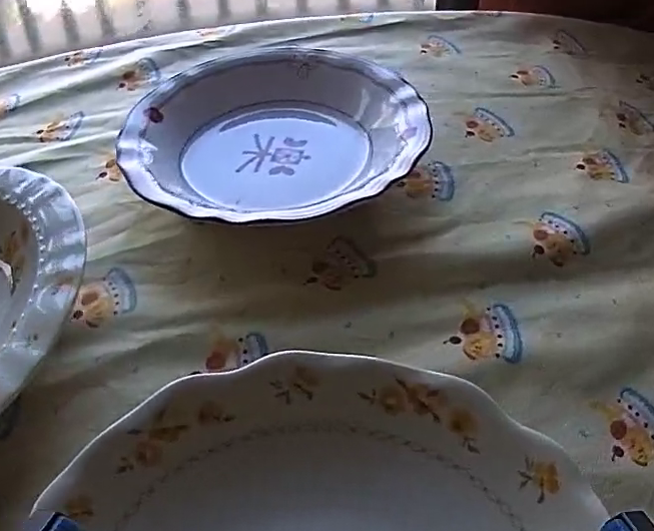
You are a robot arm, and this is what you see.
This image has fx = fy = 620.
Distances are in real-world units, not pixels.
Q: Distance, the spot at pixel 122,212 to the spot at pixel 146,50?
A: 0.202m
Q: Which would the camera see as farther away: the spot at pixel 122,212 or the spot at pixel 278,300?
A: the spot at pixel 122,212
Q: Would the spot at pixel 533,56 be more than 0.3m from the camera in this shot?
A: yes
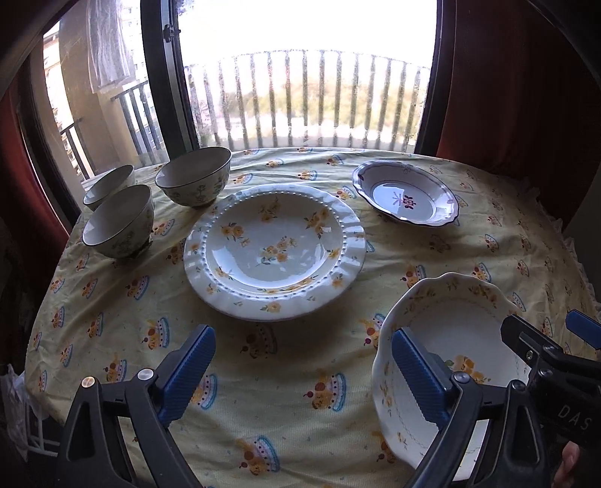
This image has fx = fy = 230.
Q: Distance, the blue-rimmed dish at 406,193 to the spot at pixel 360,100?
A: 0.390m
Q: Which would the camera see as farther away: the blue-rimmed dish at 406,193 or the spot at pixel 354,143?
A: the spot at pixel 354,143
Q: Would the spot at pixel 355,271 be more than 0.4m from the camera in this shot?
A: no
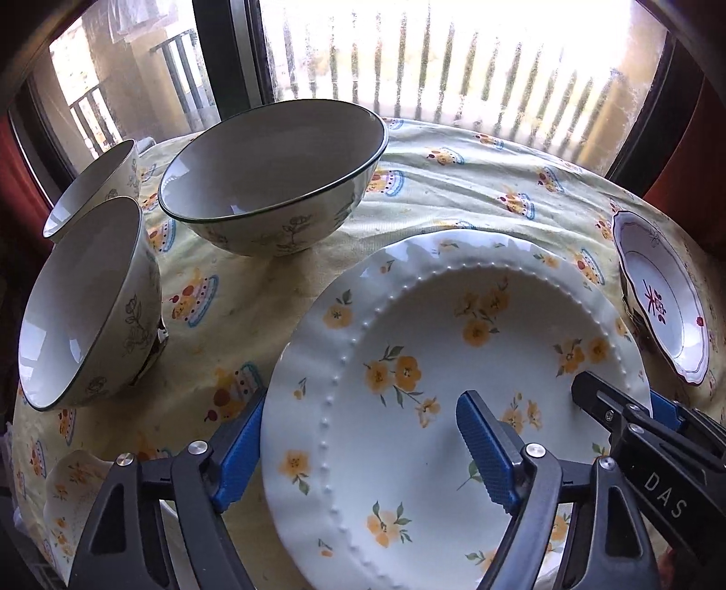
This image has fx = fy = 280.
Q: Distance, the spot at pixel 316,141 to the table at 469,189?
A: 0.124m
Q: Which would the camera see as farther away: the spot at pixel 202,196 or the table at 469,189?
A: the table at 469,189
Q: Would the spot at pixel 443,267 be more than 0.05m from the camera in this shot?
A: yes
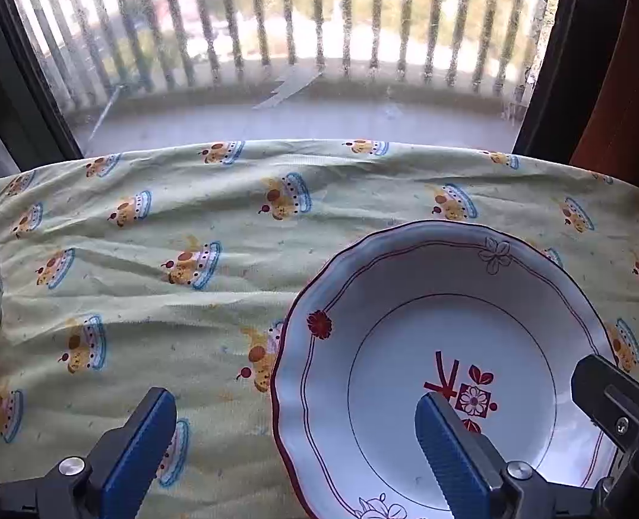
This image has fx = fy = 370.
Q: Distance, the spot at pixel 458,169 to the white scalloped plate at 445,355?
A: 0.155m
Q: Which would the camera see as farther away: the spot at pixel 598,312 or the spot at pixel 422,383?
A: the spot at pixel 598,312
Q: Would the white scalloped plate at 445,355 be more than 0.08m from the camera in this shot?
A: yes
